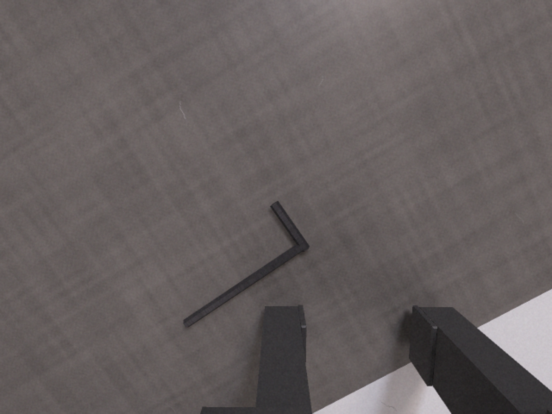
Prompt: In this picture, how far from the camera is the hex key at (x=260, y=272)?
Response: 0.122 m

Prompt: What's the range from the camera to point (x=208, y=60)?
Response: 0.112 m

Prompt: Distance of point (x=533, y=262) from camera < 0.07 m? Yes or no?
Response: No

Prompt: What's the camera depth reading for point (x=211, y=12)?
Response: 0.109 m

Prompt: Please estimate how far point (x=453, y=211) lies from the hex key at (x=260, y=272).
Response: 0.081 m

